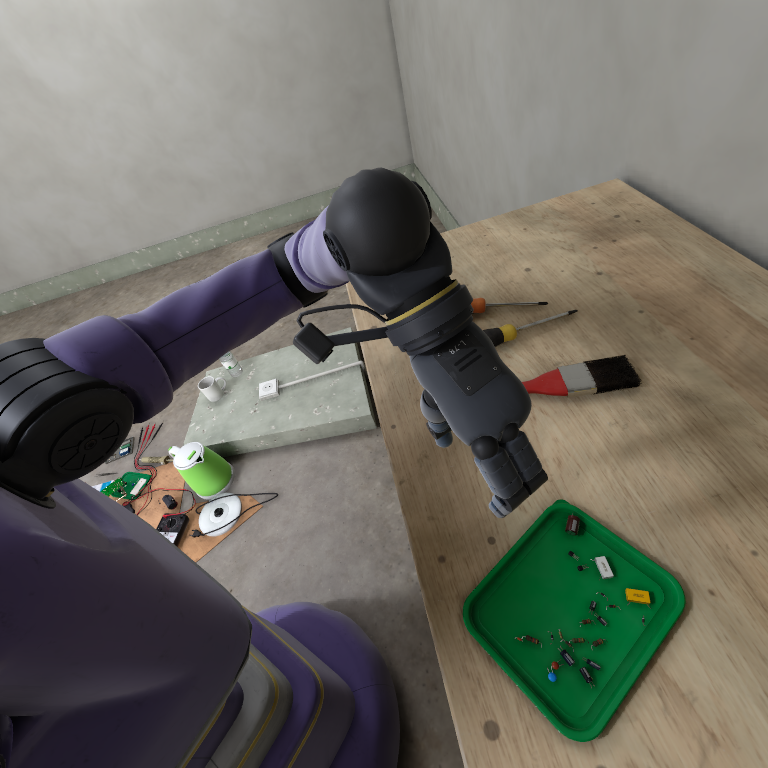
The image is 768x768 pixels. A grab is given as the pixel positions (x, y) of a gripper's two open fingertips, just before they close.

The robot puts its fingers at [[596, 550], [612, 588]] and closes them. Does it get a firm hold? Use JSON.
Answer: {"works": true}

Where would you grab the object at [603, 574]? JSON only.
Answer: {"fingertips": [[595, 548], [610, 591]]}

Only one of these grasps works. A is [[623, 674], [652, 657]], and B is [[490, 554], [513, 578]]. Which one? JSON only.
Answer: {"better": "B", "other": "too_narrow"}

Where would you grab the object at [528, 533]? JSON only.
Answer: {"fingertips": [[621, 650], [655, 681]]}

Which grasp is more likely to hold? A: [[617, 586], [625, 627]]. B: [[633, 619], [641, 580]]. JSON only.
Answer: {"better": "B", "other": "slips"}

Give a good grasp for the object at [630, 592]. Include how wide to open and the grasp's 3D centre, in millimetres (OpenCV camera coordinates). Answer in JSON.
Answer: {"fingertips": [[634, 576], [638, 623]], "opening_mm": 42, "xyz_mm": [245, 209, 399]}

